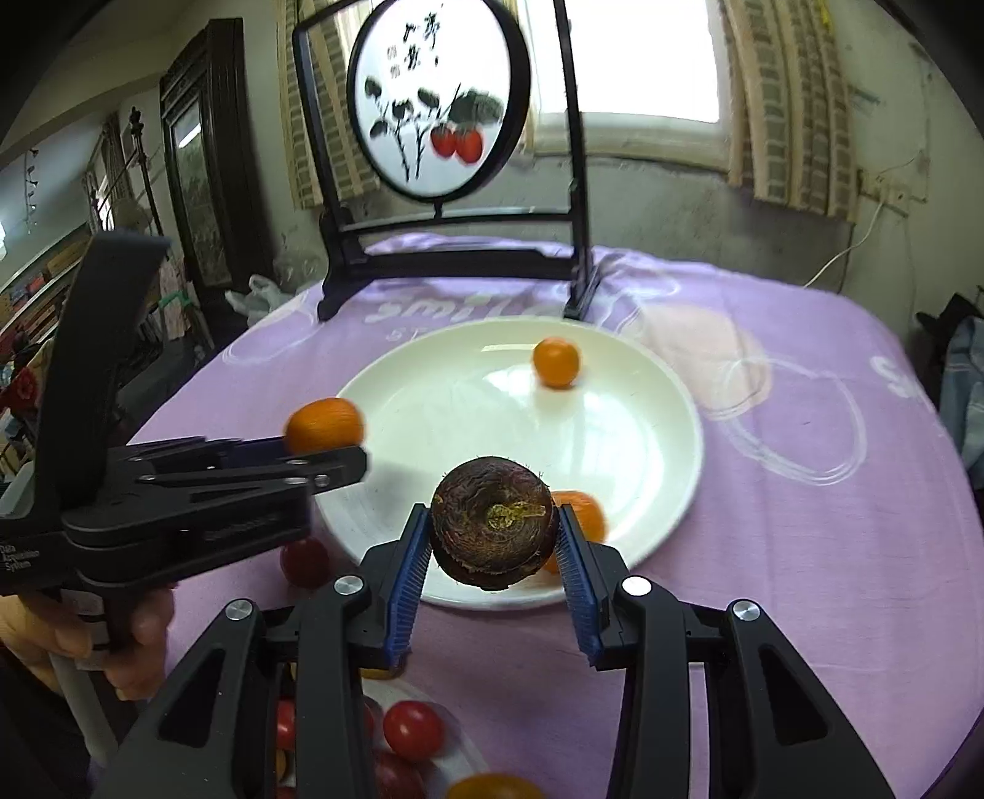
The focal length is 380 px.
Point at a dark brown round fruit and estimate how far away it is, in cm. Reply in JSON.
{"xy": [494, 529], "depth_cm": 10.4}
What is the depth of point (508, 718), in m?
0.134
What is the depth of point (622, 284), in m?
0.423
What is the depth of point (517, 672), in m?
0.151
